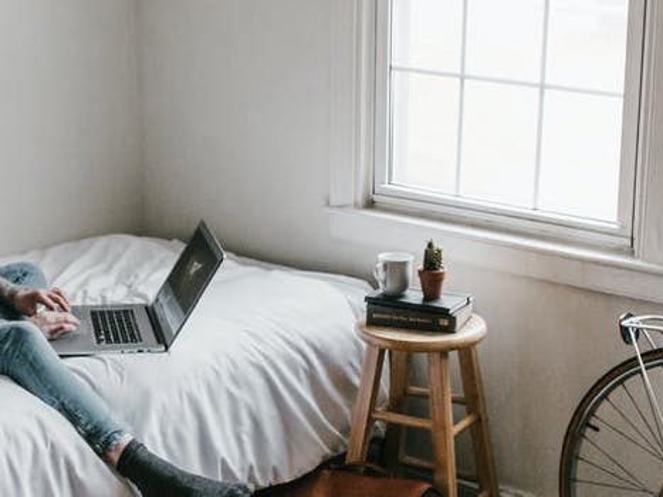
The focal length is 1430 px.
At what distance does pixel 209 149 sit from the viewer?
13.2 feet

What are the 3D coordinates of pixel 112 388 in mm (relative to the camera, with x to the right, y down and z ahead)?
(-448, 287, 2907)

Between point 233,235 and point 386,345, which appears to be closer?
point 386,345

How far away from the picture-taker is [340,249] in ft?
12.4

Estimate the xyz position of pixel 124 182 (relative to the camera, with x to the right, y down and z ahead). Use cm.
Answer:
(-61, -19, 418)

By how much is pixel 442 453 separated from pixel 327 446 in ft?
0.97

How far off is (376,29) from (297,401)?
0.98 metres

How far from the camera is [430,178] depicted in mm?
3641

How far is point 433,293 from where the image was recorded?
3.18 m

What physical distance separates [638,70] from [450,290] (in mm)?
747

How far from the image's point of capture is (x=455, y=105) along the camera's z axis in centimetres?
353

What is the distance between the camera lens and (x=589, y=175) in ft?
10.9

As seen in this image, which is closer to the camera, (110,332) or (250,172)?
(110,332)

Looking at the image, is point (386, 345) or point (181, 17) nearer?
point (386, 345)

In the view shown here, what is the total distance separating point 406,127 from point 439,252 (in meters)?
0.55

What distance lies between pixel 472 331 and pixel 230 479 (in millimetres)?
618

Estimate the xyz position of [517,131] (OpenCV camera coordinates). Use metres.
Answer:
(0.44, -0.28, 3.43)

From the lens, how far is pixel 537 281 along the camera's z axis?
3397 mm

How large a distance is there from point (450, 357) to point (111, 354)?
0.95 meters

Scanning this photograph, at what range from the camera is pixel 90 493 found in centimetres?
271

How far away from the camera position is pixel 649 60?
311cm
